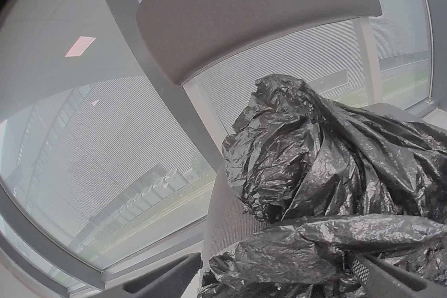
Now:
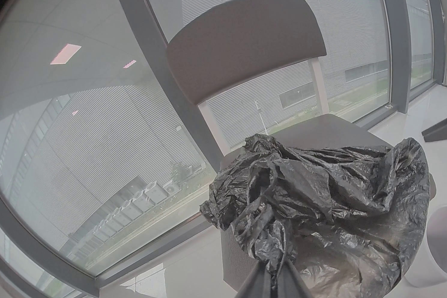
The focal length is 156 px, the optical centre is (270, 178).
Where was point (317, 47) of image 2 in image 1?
[370, 1]
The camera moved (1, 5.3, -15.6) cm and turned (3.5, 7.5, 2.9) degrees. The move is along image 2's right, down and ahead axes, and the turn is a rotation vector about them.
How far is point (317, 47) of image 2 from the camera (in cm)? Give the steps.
Match in image 1: (370, 1)
Lens distortion: too large to triangulate
Depth ≈ 32.5 cm
